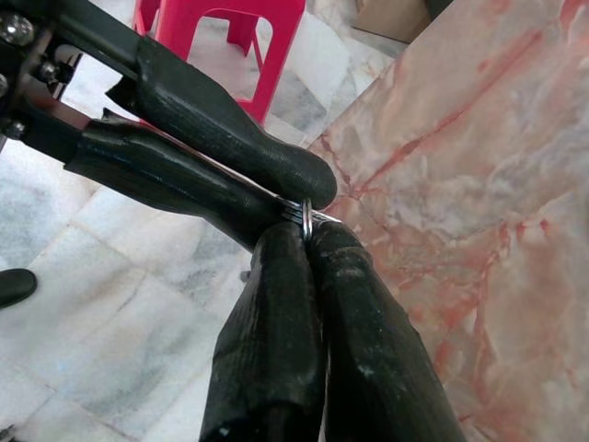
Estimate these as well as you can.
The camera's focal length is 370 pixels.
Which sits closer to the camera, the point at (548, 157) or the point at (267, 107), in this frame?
the point at (548, 157)
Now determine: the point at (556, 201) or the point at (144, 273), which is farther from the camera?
the point at (144, 273)
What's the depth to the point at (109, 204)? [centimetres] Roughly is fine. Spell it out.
eighty-six centimetres
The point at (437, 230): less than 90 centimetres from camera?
yes
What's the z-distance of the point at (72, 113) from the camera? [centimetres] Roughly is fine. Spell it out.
nine centimetres
